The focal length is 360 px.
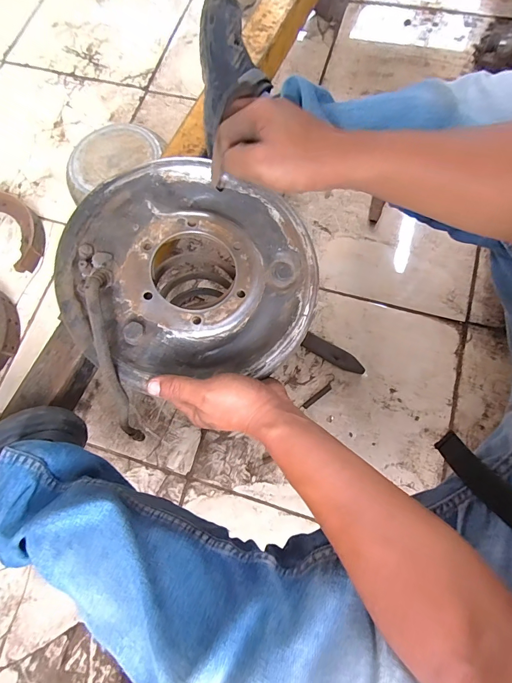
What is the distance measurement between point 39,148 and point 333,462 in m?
0.936

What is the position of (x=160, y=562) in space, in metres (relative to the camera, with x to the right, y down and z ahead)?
(-0.086, 0.199, 0.329)

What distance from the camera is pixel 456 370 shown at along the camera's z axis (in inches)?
25.66

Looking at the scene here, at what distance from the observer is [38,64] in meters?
0.902

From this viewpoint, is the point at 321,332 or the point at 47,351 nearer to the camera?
the point at 47,351

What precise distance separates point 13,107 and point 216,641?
43.44 inches

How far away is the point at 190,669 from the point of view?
0.264 m

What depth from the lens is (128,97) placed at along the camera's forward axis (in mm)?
869

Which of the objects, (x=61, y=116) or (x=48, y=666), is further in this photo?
(x=61, y=116)

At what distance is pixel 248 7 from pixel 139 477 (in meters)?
1.141

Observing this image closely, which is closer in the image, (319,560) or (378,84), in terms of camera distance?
(319,560)

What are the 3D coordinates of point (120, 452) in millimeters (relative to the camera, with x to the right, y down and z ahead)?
(-238, 195, 641)

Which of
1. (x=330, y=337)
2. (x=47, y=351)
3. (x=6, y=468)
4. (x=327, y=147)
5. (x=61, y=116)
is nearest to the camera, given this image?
(x=327, y=147)

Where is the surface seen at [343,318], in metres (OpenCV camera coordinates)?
(0.167, -0.044, 0.694)

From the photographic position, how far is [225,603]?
0.298 meters

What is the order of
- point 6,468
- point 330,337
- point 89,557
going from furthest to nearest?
point 330,337 > point 6,468 > point 89,557

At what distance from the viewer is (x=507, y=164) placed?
0.852 feet

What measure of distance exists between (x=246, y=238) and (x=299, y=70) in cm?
71.0

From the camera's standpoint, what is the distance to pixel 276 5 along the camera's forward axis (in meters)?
0.701

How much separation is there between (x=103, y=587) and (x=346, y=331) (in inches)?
20.82

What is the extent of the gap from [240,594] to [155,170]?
0.422 metres

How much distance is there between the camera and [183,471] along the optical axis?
24.77 inches

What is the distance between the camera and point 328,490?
285mm
